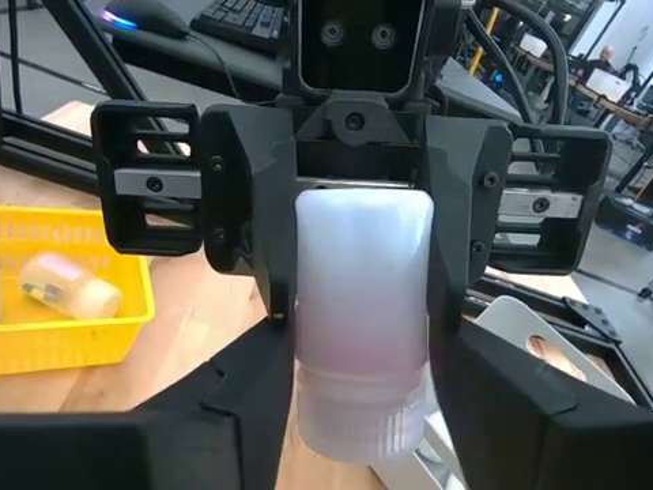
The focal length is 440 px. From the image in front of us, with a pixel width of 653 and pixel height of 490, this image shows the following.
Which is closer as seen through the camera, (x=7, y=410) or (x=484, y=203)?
(x=484, y=203)

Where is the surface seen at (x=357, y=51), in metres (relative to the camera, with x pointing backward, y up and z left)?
(-0.161, 0.070, -0.011)

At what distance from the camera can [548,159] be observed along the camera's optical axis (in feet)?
0.516

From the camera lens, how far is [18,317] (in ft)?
0.974

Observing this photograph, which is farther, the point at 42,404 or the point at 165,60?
the point at 165,60

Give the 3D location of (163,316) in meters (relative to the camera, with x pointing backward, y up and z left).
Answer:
(-0.347, -0.056, 0.127)

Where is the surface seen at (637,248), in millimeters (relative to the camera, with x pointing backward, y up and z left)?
(-3724, -29, -2644)

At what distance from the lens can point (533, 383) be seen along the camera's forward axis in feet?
0.218

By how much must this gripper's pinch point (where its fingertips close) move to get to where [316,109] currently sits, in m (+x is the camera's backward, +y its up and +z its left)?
(-0.042, 0.065, 0.015)

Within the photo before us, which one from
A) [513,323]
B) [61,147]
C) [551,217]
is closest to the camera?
[551,217]

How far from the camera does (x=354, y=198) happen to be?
9.8 cm

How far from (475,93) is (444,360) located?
0.833m

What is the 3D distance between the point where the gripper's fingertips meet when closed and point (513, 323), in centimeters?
33.5

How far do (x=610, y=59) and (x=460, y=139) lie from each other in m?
5.205

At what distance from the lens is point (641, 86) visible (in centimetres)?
407.4

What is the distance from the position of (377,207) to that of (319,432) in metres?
0.055

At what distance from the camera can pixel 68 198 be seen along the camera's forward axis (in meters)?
0.414

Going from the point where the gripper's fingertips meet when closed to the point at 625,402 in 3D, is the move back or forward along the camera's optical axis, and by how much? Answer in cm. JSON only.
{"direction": "back", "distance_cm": 4.8}

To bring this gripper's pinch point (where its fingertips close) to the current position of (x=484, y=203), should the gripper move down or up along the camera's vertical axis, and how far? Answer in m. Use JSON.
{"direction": "up", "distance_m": 0.033}

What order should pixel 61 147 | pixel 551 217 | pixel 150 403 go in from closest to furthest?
pixel 150 403, pixel 551 217, pixel 61 147

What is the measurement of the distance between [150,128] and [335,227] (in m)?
0.089

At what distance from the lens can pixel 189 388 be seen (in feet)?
0.217

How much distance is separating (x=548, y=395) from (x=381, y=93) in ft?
0.421

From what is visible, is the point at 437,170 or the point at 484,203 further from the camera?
the point at 484,203

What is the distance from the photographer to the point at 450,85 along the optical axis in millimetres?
801

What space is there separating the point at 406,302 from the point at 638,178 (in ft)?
15.962

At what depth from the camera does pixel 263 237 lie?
0.104 m
